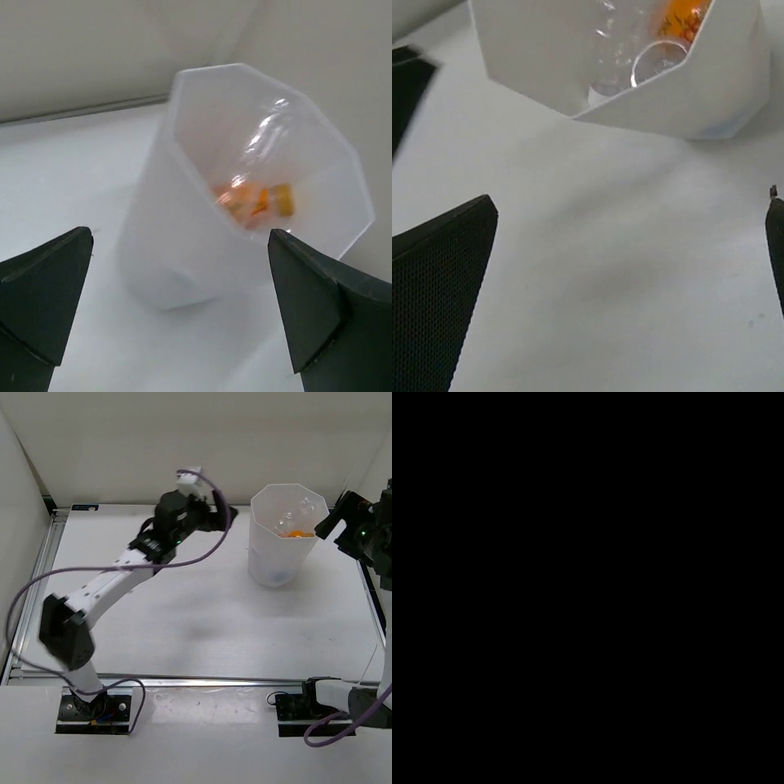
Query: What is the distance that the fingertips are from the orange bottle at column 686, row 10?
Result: 267 mm
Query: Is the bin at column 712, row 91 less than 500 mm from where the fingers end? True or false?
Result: True
